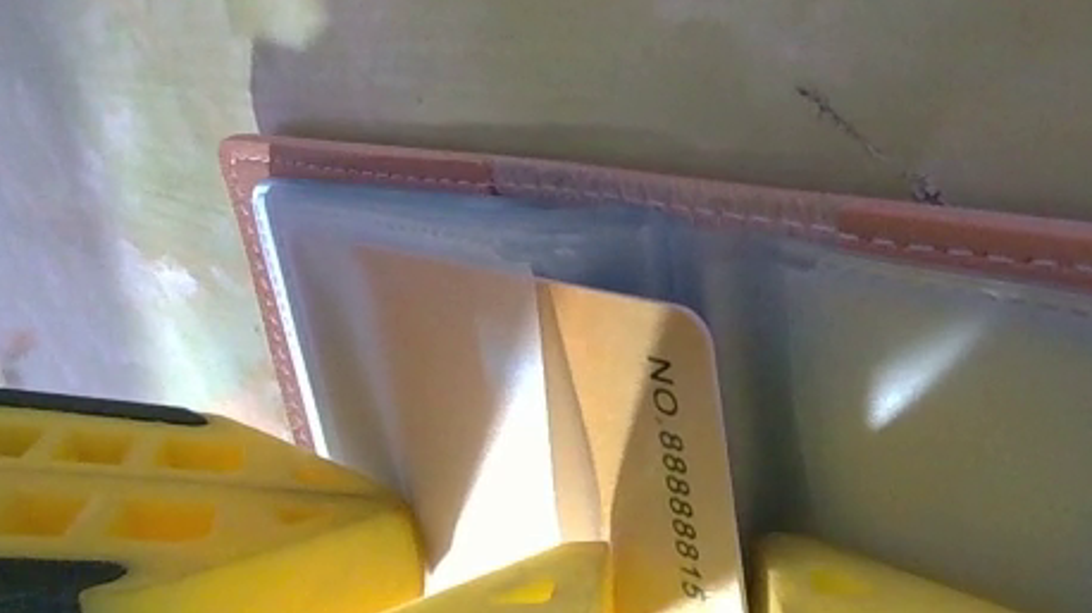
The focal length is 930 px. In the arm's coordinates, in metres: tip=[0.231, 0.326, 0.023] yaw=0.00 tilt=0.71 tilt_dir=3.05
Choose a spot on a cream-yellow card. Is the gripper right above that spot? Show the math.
Cream-yellow card: at (664, 409)
Where the gripper would land: (682, 582)
Offset right in the picture ≈ 0.002 m
Offset up in the picture ≈ 0.023 m
Picture right, in the arm's axes = (cos(yaw), sin(yaw)) = (cos(0.00), sin(0.00)) = (1.000, 0.000)
Picture up, in the arm's axes = (-sin(yaw), cos(yaw)) = (0.000, 1.000)
Move = offset right · picture right + offset up · picture up = 0.002 · (1.000, 0.000) + 0.023 · (0.000, 1.000) = (0.002, 0.023) m
Goal = tip + move = (0.231, 0.326) + (0.002, 0.023) = (0.233, 0.349) m
Length of the move = √(0.002² + 0.023²) = 0.023 m
Lined up (within 0.02 m)? 0.023 ≥ 0.02, so no
